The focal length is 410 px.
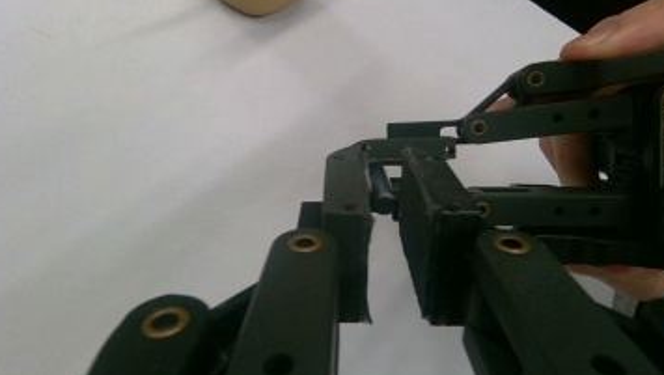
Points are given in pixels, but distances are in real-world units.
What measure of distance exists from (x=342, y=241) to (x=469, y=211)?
0.025 meters

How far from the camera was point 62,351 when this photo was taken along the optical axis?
0.538ft

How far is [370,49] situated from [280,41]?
0.239 feet

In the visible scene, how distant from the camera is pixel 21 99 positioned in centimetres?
21.3

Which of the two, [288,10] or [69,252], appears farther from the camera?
[288,10]

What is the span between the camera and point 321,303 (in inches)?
2.38

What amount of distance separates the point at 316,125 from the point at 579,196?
0.553ft

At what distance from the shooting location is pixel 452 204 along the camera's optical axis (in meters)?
0.079

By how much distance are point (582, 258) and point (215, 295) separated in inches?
5.96

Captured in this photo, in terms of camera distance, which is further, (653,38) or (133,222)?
(133,222)

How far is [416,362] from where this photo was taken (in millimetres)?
203

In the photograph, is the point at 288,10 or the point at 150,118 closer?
the point at 150,118

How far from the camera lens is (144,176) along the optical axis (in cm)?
21.1

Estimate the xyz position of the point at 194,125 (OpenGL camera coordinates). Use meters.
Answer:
(-0.079, 0.036, -0.236)

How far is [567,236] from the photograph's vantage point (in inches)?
5.01

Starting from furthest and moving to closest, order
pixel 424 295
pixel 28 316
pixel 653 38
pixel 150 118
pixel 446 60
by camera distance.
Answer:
pixel 446 60 > pixel 150 118 > pixel 28 316 > pixel 653 38 > pixel 424 295

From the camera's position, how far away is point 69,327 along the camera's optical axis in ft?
0.553

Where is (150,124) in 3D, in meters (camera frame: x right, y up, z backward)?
(-0.102, 0.036, -0.228)

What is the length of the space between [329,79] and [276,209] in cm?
11.4

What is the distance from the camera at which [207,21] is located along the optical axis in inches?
11.14

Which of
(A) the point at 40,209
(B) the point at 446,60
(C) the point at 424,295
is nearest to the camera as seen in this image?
(C) the point at 424,295

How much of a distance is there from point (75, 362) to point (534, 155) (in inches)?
12.32

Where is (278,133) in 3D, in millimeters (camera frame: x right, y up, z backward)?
(-33, 34, -251)
